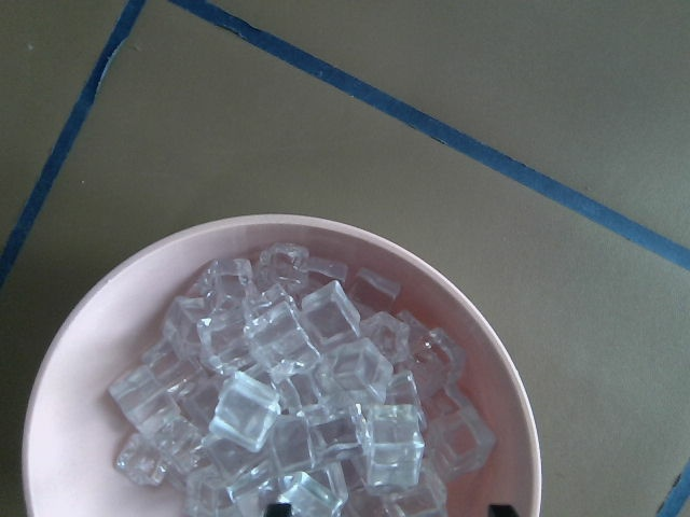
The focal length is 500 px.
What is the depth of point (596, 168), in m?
0.28
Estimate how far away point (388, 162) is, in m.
0.28
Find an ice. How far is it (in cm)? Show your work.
Location: (248, 408)
Opposite edges: (232, 438), (259, 382)
Apparent span = sqrt((259 - 232)^2 + (438 - 382)^2) = 62 px
Physical span ≈ 2.5 cm
Distance = focal length * physical span / apparent span = 500 * 2.5 / 62 = 20.2 cm
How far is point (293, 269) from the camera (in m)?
0.24
